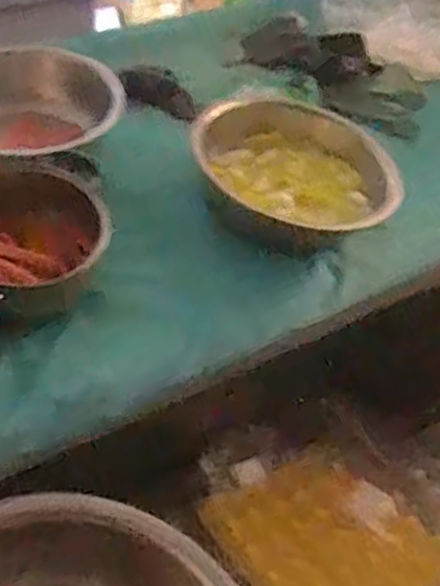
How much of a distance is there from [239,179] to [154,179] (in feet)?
0.504

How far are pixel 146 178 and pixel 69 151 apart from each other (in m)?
0.136

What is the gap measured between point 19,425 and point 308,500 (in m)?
0.550

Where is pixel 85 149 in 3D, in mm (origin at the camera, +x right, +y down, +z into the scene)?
(-213, -227, 1117)

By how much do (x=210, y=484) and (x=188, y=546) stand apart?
769mm

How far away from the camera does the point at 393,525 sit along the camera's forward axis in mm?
1241

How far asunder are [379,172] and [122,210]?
0.459 metres

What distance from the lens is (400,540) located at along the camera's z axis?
1228 millimetres

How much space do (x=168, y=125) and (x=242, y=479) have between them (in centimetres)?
61.3

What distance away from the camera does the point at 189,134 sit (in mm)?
1224

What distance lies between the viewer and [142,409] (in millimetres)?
1040

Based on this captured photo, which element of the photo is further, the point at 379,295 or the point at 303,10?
the point at 303,10

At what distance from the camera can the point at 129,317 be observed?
3.366 feet

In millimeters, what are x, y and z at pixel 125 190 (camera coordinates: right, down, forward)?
(-150, -163, 1137)

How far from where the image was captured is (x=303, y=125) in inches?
51.19

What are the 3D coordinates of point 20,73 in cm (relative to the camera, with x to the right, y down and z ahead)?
(-36.5, -40.2, 126.4)

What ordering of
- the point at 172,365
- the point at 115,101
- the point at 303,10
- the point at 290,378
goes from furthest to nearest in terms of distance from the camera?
the point at 303,10
the point at 290,378
the point at 115,101
the point at 172,365

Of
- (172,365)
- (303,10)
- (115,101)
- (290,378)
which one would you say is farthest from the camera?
(303,10)

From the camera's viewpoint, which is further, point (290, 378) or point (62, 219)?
point (290, 378)

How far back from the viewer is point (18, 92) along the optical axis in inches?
50.10

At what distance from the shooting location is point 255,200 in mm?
1217

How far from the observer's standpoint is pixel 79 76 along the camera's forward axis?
1.279 meters

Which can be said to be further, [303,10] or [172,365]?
[303,10]
